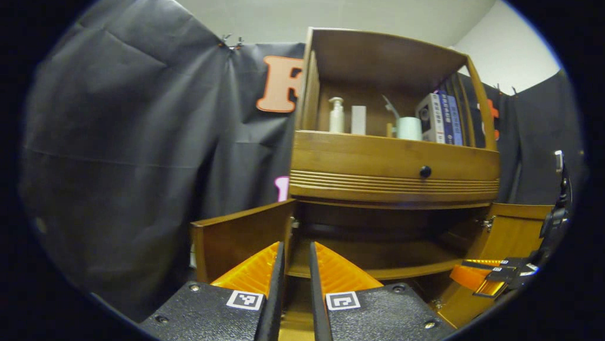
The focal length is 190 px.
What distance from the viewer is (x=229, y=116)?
718 mm

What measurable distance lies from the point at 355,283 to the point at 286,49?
98.5 centimetres

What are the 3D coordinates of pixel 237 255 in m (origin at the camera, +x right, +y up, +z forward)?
(-0.066, -0.100, 0.169)

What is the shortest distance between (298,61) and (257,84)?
222 mm

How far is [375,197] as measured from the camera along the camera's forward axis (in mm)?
296

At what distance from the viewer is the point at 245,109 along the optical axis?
738 mm

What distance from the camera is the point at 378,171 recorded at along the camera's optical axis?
30.0 centimetres

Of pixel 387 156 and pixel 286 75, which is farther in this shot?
pixel 286 75

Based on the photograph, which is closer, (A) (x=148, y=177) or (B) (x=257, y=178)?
(A) (x=148, y=177)

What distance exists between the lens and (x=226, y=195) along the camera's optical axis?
704 millimetres

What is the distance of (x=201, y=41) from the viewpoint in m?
0.584

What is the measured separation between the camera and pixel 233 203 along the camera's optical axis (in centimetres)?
69.9

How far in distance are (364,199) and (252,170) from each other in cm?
49.9

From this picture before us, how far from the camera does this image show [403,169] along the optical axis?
0.294 meters

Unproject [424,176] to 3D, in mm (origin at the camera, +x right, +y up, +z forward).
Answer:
(211, -16, 278)

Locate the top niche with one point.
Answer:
(389, 89)

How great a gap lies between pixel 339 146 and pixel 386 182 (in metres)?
0.105

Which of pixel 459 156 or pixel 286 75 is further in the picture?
pixel 286 75
